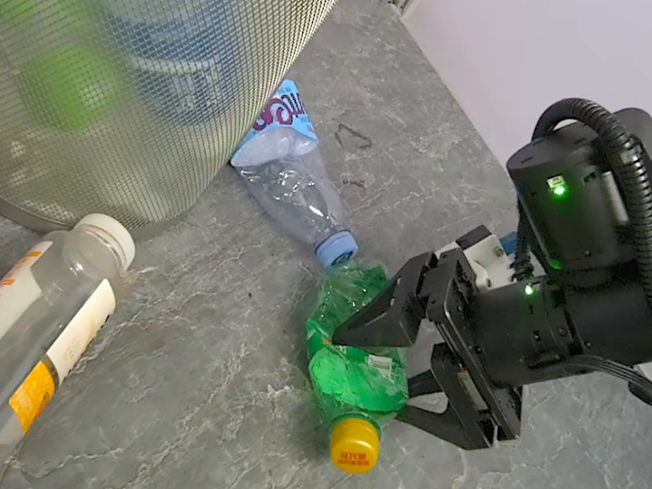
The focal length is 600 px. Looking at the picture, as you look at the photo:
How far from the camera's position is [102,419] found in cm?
34.6

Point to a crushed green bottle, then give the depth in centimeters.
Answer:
(350, 362), 41.4 centimeters

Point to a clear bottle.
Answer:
(293, 185)

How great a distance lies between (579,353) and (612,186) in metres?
0.092

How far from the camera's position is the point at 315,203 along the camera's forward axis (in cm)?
48.0

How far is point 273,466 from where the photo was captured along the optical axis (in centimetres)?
38.9

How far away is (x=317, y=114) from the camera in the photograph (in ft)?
2.072

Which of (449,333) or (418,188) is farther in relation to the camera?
(418,188)

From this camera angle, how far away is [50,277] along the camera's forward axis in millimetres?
317

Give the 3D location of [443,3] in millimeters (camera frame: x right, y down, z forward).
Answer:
(172, -338, 914)

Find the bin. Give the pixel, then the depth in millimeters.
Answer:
(98, 63), 292 millimeters

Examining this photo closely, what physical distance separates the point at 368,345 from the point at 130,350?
0.152 m

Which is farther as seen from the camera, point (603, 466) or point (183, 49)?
point (603, 466)

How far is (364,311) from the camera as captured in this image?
0.414m

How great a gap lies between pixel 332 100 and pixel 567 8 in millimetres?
346

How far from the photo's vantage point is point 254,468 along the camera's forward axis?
0.382m

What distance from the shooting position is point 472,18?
2.895ft

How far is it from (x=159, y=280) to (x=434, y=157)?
0.393 meters

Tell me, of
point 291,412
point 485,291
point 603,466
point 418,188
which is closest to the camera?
point 485,291

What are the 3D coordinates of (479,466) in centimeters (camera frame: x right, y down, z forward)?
(11.5, 15.8, 48.6)
